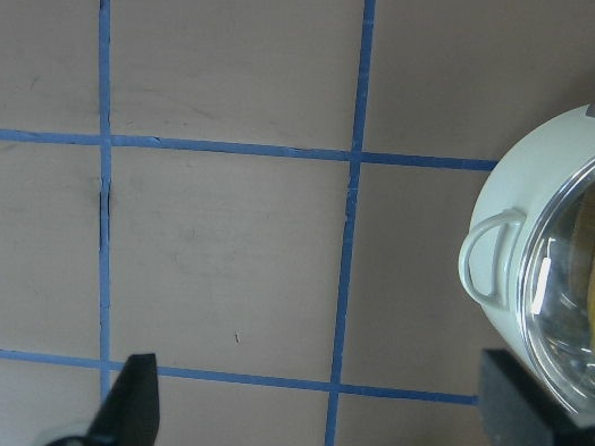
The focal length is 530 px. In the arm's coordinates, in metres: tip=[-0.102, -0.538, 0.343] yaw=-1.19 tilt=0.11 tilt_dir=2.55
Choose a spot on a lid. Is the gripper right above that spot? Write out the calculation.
Lid: pixel (577, 282)
Where the gripper would land: (318, 176)
Error right in the picture ≈ 0.218 m
Error up in the picture ≈ -0.080 m
Picture right, in the arm's axes = (cos(yaw), sin(yaw)) = (cos(-1.19), sin(-1.19)) = (0.372, -0.928)
Picture up, in the arm's axes = (-sin(yaw), cos(yaw)) = (0.928, 0.372)
Move = error right × picture right + error up × picture up = 0.218 × (0.372, -0.928) + (-0.080) × (0.928, 0.372) = (0.007, -0.232) m
New position = tip + move = (-0.102, -0.538) + (0.007, -0.232) = (-0.095, -0.770) m
Distance to move = √(0.007² + (-0.232)²) = 0.232 m
Lined up (within 0.02 m)? 0.232 ≥ 0.02, so no
